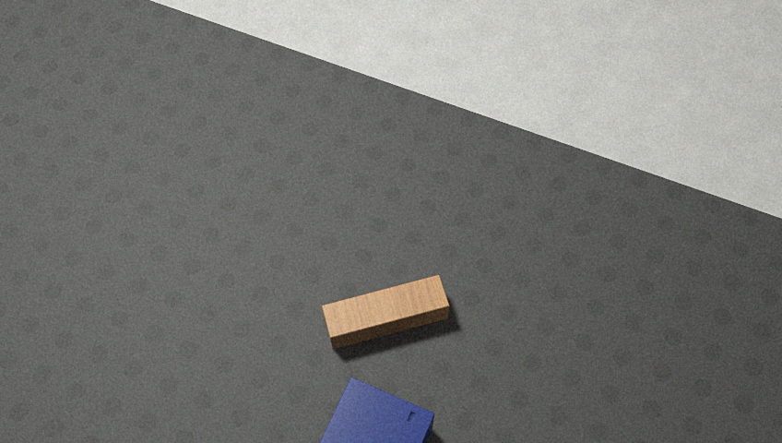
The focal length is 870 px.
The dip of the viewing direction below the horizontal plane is 63°.
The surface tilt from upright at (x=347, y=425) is 90°.
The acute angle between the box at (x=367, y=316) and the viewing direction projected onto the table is 76°.
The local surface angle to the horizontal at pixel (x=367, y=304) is 0°.
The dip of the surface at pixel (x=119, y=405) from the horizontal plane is 0°.
